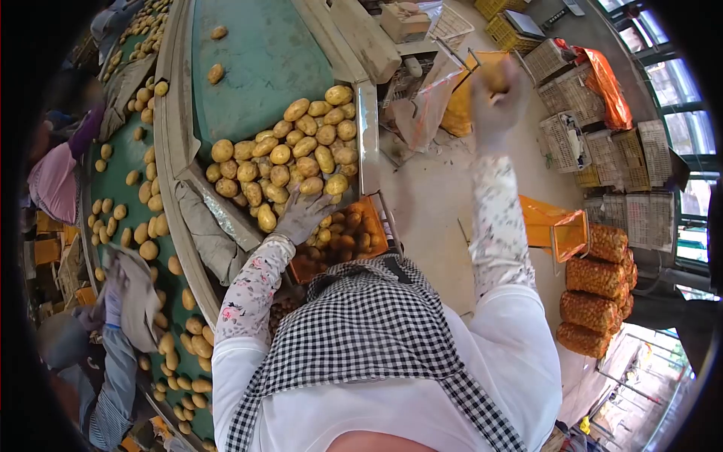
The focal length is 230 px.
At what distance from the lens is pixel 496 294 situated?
280 millimetres

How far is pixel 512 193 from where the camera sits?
0.321 metres

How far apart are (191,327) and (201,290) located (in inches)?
4.51

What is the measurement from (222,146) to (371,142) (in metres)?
0.328

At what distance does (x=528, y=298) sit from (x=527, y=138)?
1788 mm

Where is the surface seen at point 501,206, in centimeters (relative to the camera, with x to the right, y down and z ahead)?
(20.3, -4.7, 32.4)

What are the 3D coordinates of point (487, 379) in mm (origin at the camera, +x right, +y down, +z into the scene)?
(111, 139, 172)

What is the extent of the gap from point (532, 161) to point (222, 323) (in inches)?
82.53

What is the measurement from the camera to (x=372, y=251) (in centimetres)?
81.5

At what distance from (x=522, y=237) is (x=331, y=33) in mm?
603

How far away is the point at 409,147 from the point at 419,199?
33.2cm

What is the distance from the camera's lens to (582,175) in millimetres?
1347

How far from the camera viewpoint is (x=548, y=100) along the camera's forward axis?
1.362 m

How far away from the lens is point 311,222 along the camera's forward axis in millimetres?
528

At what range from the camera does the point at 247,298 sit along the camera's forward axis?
1.118ft

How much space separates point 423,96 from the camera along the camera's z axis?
0.738m

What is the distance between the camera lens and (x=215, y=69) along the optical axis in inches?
14.31

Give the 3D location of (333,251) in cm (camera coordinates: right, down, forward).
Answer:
(-14.1, 5.6, 82.1)
